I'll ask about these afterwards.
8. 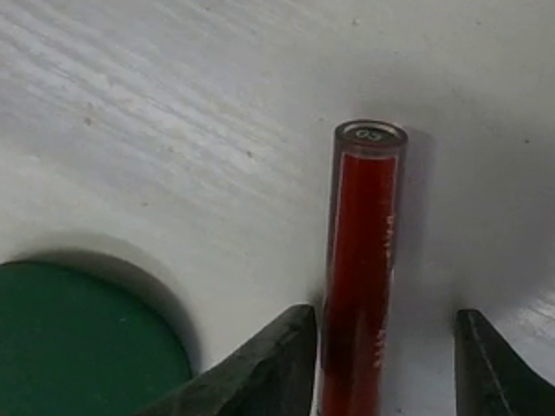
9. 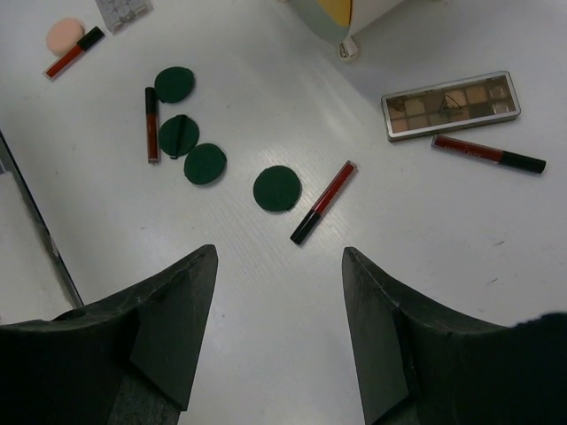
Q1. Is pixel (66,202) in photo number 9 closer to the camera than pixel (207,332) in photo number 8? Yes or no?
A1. no

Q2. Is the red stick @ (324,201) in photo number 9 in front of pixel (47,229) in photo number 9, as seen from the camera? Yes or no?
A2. yes

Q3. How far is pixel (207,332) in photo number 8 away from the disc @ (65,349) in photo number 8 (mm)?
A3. about 30 millimeters

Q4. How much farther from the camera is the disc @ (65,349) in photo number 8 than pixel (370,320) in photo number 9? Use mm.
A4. 67 millimeters

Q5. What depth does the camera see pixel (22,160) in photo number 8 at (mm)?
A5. about 153 millimeters

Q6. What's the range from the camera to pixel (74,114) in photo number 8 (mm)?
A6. about 145 millimeters

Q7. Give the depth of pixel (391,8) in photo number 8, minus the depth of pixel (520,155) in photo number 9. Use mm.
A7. -212 millimeters

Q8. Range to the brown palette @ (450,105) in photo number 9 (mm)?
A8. about 362 millimeters

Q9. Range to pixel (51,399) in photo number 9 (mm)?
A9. about 54 millimeters

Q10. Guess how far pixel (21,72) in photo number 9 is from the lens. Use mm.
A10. about 518 millimeters

